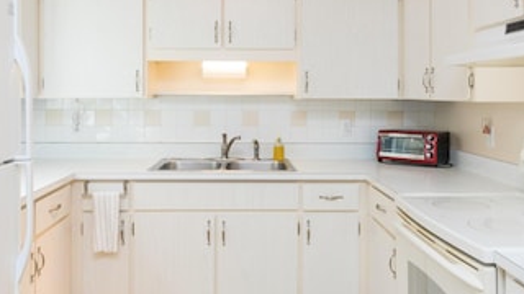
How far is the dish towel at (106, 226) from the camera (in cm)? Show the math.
Edges: (106, 191), (106, 254)
Physical size: about 34.0 cm
Size in the image = 254 - 191 = 63 px
Focal length: about 470 px
Distance from the camera = focal length * physical size / size in the image = 470 * 34.0 / 63 = 253.7 cm
